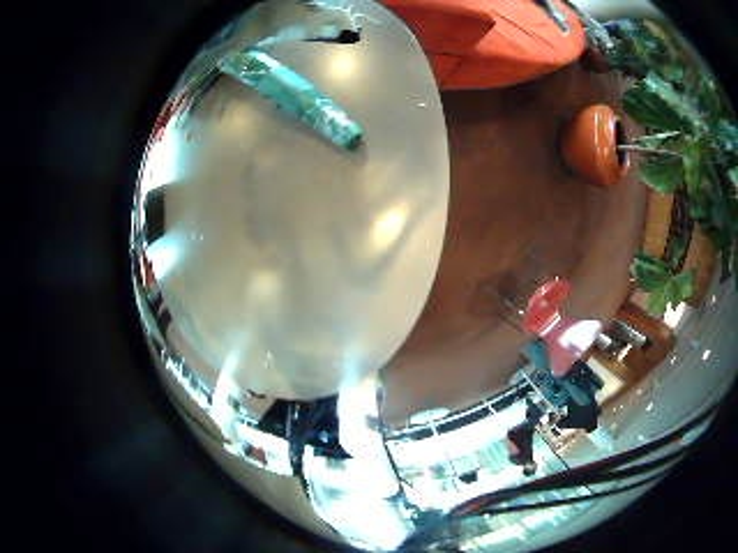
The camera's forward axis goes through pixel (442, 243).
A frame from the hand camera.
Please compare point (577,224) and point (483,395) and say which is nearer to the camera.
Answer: point (577,224)
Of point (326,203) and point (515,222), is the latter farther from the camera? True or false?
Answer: true
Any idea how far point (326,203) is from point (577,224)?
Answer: 2.07 meters
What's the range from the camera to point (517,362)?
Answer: 2.09 meters
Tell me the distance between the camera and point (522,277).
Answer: 1.45 meters
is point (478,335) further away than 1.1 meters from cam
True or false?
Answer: true
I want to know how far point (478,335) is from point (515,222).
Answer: 1.10 meters
